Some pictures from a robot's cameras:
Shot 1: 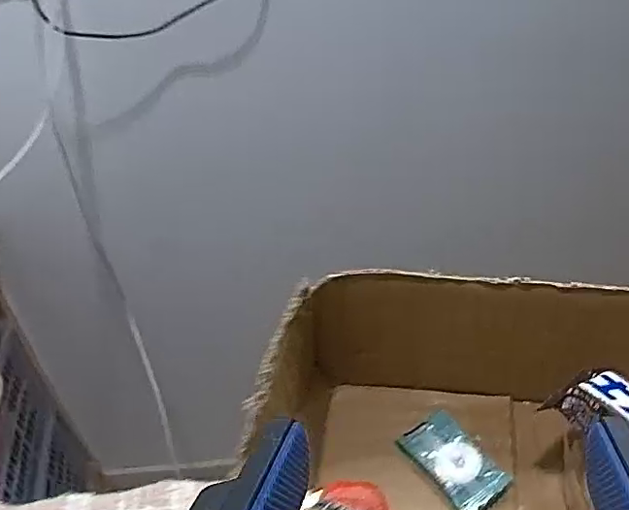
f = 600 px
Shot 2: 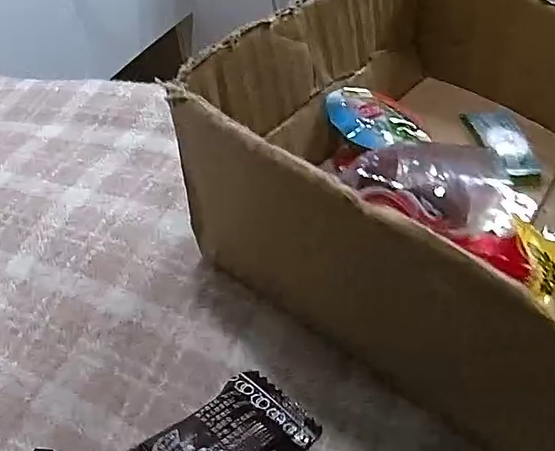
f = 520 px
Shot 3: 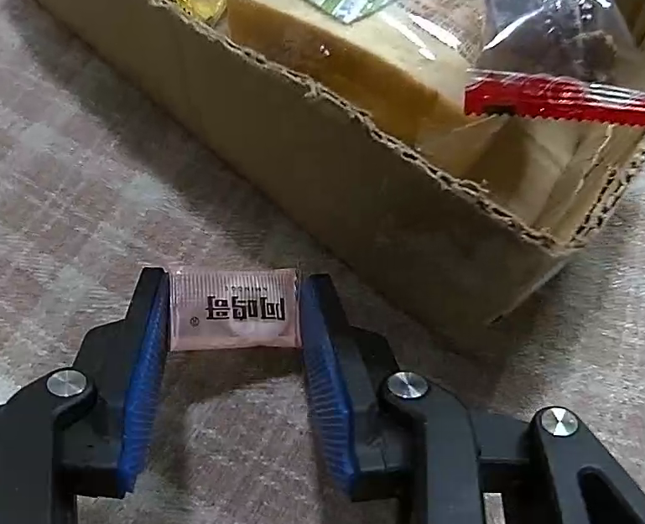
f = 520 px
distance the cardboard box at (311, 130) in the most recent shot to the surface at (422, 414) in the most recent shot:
6.2 cm
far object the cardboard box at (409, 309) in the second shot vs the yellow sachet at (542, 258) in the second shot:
the yellow sachet
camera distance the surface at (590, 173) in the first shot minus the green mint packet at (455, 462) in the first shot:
42.5 cm
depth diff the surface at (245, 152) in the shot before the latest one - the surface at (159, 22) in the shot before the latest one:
-50.3 cm
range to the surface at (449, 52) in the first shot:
54.0 cm
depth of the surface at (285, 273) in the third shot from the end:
69.0 cm
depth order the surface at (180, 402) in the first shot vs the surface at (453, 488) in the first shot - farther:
the surface at (180, 402) in the first shot
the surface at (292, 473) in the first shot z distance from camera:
10.7 cm
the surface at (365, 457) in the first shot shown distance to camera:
23.1 cm
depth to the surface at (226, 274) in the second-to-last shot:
16.5 cm
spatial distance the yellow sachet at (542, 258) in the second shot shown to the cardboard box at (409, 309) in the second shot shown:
7.4 cm
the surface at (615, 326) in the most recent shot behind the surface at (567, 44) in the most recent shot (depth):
4.7 cm
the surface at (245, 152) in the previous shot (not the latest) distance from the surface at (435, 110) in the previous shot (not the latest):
14.5 cm
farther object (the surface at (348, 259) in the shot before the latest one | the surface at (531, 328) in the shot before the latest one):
the surface at (348, 259) in the shot before the latest one
